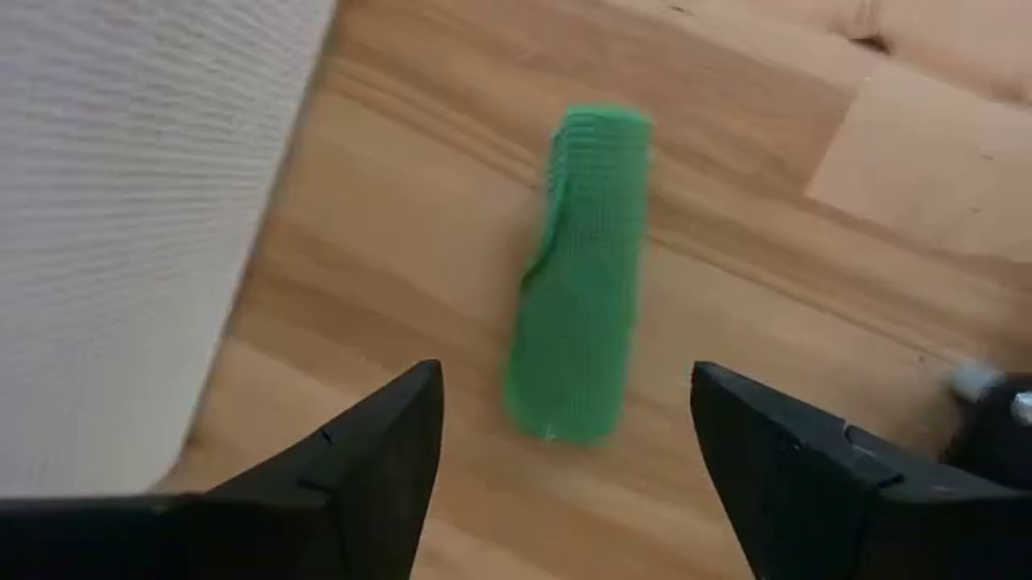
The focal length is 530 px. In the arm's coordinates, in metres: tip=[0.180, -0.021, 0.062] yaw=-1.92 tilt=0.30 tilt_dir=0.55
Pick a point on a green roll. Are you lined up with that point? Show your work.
Green roll: pixel (582, 276)
Going straight down, the gripper lands at: (599, 326)
Gap right in the image ~ -0.005 m
Gap up in the image ~ 0.015 m
Image right, in the arm's axes = (cos(yaw), sin(yaw)) = (cos(-1.92), sin(-1.92)) = (-0.342, -0.940)
Image up, in the arm's axes = (-sin(yaw), cos(yaw)) = (0.940, -0.342)
Move = gap right * image right + gap up * image up = -0.005 * (-0.342, -0.940) + 0.015 * (0.940, -0.342) = (0.016, 0.000) m
Target = tip + move = (0.180, -0.021) + (0.016, 0.000) = (0.196, -0.021) m
Length of the move = sqrt(0.016**2 + 0.000**2) = 0.016 m
Lined up (within 0.02 m)? 0.016 < 0.02, so yes
